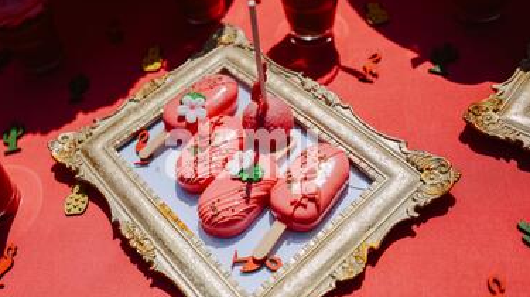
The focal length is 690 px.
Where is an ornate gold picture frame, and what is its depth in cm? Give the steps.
Location: (205, 266)
Edge pixels: (55, 159), (417, 215)
Apparent span = √((417 − 55)² + (215 − 159)²) = 366 px
True span ≈ 29.5 cm
Distance from the camera = focal length × true span ÷ apparent span = 690 × 29.5 ÷ 366 = 55.6 cm
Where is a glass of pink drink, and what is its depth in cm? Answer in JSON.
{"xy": [20, 23], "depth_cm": 65.8}
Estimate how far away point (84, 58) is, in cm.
72.8
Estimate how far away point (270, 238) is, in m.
0.54
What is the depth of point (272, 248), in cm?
54.0
